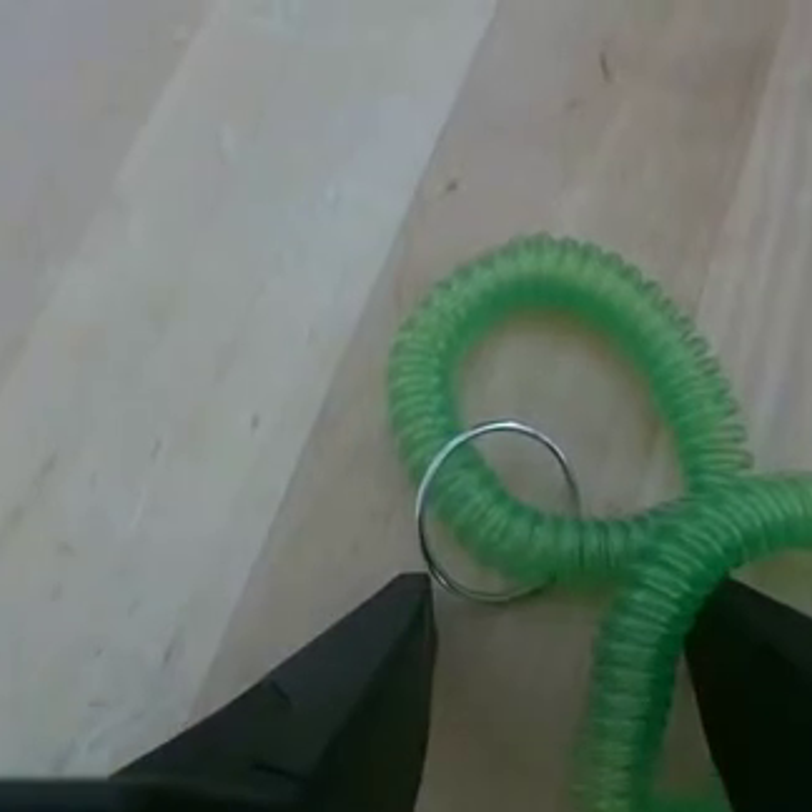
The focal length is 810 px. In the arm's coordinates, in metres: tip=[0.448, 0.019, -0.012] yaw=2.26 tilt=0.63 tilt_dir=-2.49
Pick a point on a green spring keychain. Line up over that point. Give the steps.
Green spring keychain: pixel (672, 542)
Where the gripper would land: (550, 601)
Error right in the picture ≈ 0.013 m
Error up in the picture ≈ 0.005 m
Picture right, in the arm's axes = (cos(yaw), sin(yaw)) = (cos(2.26), sin(2.26)) = (-0.636, 0.772)
Picture up, in the arm's axes = (-sin(yaw), cos(yaw)) = (-0.772, -0.636)
Move = error right × picture right + error up × picture up = 0.013 × (-0.636, 0.772) + 0.005 × (-0.772, -0.636) = (-0.012, 0.007) m
Goal = tip + move = (0.448, 0.019) + (-0.012, 0.007) = (0.436, 0.026) m
Distance to move = √((-0.012)² + 0.007²) = 0.014 m
Lined up to begin with (within 0.02 m)? 0.014 < 0.02, so yes
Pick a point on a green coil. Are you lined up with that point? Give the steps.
Green coil: pixel (632, 728)
Where the gripper would land: (550, 601)
Error right in the picture ≈ 0.009 m
Error up in the picture ≈ -0.016 m
Picture right, in the arm's axes = (cos(yaw), sin(yaw)) = (cos(2.26), sin(2.26)) = (-0.636, 0.772)
Picture up, in the arm's axes = (-sin(yaw), cos(yaw)) = (-0.772, -0.636)
Move = error right × picture right + error up × picture up = 0.009 × (-0.636, 0.772) + (-0.016) × (-0.772, -0.636) = (0.007, 0.017) m
Goal = tip + move = (0.448, 0.019) + (0.007, 0.017) = (0.455, 0.036) m
Distance to move = √(0.007² + 0.017²) = 0.018 m
Lined up (within 0.02 m)? 0.018 < 0.02, so yes
